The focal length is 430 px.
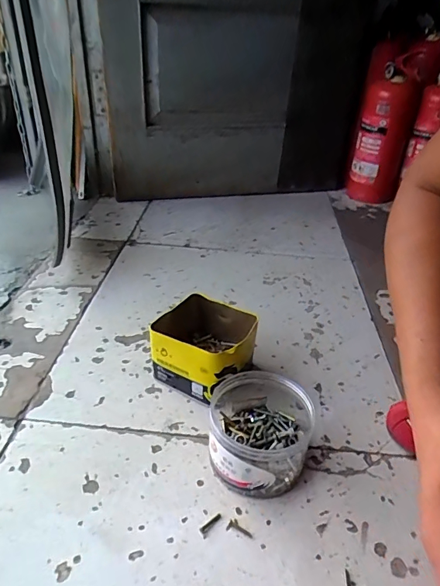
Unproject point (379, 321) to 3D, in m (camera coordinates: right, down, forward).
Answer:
(0.281, 0.050, 0.754)

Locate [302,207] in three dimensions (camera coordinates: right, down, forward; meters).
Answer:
(0.228, -0.236, 1.181)

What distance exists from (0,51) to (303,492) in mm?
1347

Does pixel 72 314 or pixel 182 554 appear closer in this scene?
pixel 182 554

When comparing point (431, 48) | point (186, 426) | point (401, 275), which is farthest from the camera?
point (431, 48)

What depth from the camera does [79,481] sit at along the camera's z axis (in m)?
0.480

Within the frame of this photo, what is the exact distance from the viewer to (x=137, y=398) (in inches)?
23.08

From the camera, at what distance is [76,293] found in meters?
0.798

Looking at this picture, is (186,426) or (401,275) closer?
(401,275)

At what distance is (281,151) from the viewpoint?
1.178m

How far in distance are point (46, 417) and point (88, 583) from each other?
21.7 cm

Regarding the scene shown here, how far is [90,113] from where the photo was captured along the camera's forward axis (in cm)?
104.5

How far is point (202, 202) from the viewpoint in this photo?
46.54 inches

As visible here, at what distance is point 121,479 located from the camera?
484 mm

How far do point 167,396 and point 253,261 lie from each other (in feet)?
1.362

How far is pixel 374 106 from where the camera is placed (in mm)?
1115

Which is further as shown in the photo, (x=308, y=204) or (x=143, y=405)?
(x=308, y=204)

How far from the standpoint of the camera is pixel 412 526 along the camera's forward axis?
0.451 m

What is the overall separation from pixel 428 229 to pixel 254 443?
1.001ft

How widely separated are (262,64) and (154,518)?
98.5cm

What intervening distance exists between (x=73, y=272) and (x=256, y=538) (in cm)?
60.0

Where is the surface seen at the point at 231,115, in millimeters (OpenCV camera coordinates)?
(30, -465, 1121)

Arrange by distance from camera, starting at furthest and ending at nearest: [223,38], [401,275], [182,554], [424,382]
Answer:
1. [223,38]
2. [182,554]
3. [401,275]
4. [424,382]
